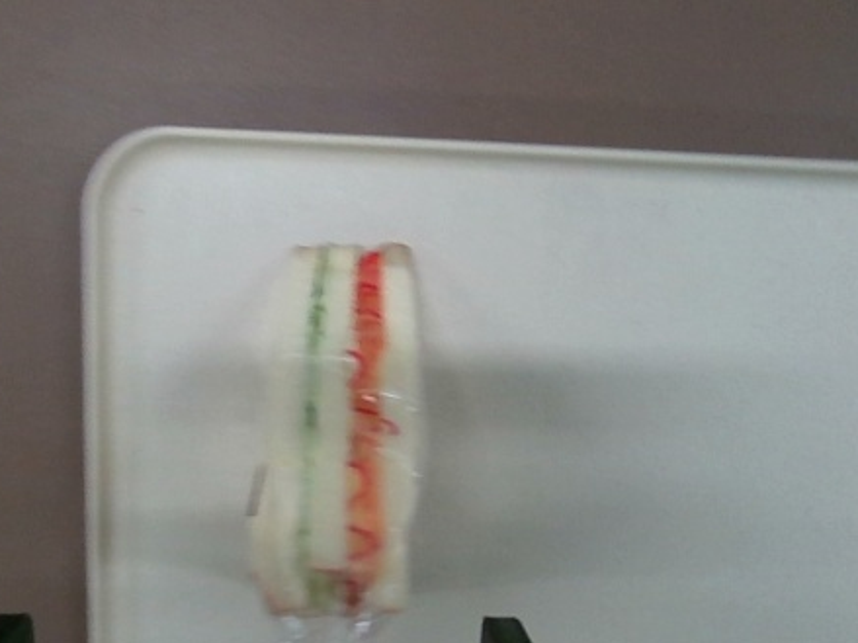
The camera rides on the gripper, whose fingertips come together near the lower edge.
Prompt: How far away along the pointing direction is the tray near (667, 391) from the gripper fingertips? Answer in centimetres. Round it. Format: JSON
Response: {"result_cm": 16}

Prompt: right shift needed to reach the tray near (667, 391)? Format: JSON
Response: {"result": true}

